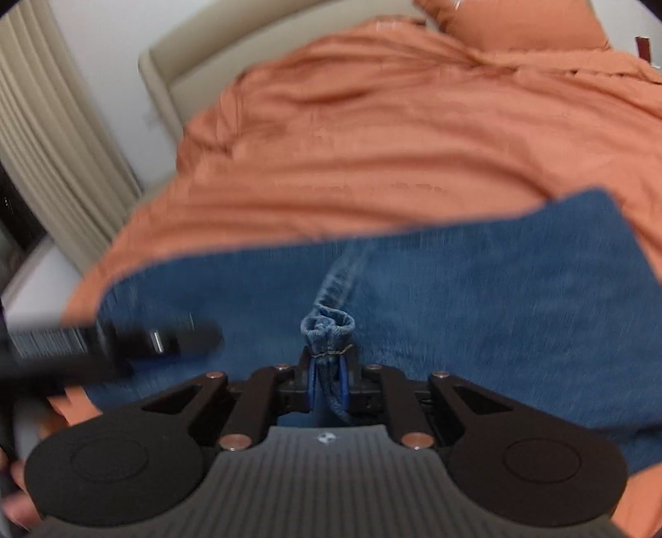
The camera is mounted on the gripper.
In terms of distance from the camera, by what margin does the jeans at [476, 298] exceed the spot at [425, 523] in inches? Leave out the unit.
6.4
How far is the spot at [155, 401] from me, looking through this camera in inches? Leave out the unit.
2.7
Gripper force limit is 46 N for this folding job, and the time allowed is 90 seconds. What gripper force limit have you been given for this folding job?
The gripper force limit is 46 N.
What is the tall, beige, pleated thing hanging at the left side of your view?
It is a curtain.
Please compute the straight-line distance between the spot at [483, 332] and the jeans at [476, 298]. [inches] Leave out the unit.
1.2
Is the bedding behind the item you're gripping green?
No, it's orange.
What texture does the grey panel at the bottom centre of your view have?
Parallel ridges
